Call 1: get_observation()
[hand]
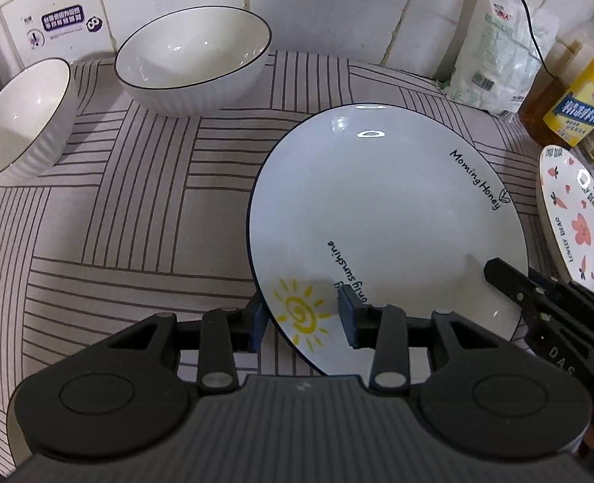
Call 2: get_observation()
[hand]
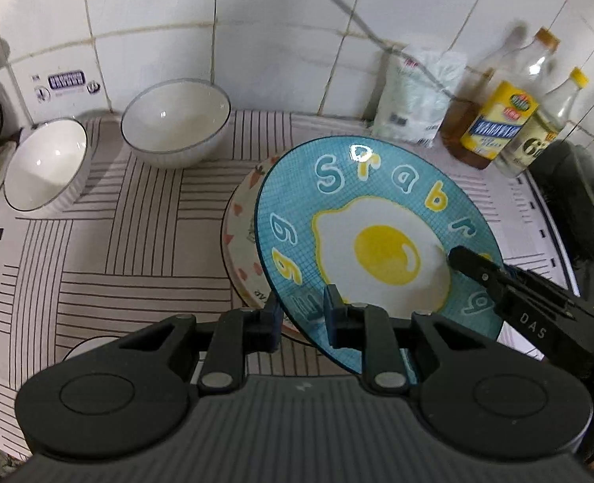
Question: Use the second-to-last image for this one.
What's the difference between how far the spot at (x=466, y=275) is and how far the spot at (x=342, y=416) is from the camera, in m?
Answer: 0.134 m

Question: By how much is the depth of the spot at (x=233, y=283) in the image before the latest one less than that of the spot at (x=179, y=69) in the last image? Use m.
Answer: 0.119 m

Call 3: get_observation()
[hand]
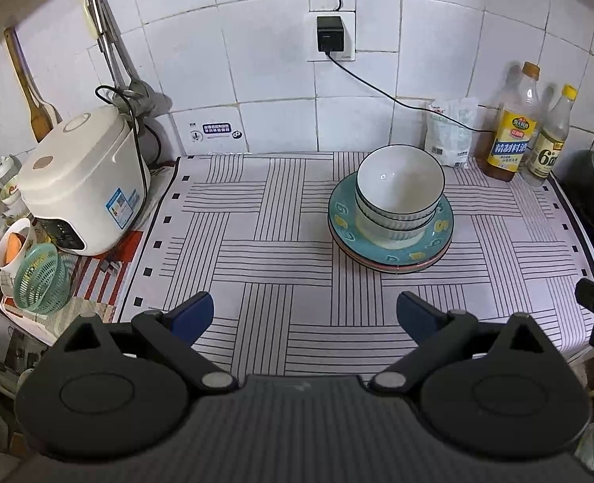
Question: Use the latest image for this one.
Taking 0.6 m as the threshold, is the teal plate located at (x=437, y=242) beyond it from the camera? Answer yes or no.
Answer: No

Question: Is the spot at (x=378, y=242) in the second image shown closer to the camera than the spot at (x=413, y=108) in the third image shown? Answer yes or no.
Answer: Yes

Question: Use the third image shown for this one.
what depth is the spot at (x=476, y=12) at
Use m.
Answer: 0.315 m

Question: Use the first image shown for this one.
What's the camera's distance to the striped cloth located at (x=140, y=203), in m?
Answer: 0.185 m

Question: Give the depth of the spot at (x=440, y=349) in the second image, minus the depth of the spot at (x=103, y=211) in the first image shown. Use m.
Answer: -0.108 m

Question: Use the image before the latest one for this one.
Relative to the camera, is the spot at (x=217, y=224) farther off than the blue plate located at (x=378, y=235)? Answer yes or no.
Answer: Yes

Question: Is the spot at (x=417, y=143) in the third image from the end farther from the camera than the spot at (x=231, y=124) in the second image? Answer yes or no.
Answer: No

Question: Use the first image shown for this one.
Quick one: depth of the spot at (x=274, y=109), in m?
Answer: 0.225 m

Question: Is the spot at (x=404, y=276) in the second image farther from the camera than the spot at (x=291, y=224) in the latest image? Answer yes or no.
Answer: No

